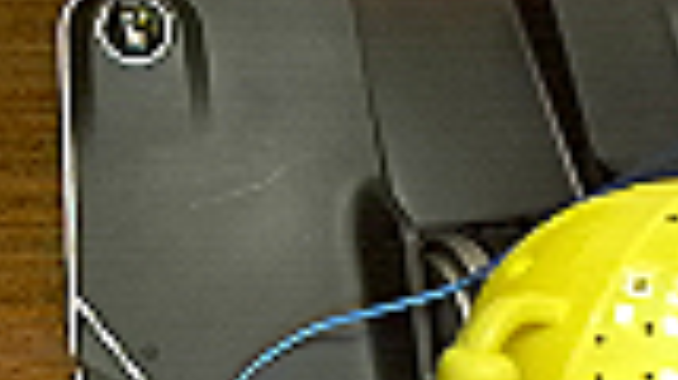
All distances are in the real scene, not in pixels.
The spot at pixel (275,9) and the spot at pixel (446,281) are 26 cm apart.
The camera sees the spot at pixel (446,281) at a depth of 36 cm.
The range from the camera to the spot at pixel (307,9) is 47 cm.
